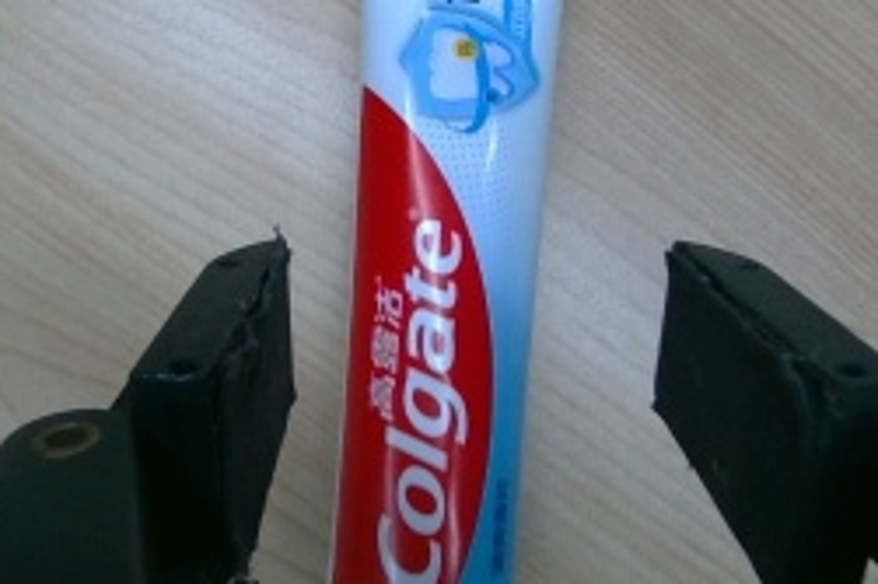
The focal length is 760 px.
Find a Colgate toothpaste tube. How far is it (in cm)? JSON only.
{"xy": [442, 285], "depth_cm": 15.1}
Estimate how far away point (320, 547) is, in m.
0.175
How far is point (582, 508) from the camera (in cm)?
18.0
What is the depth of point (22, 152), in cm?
18.2
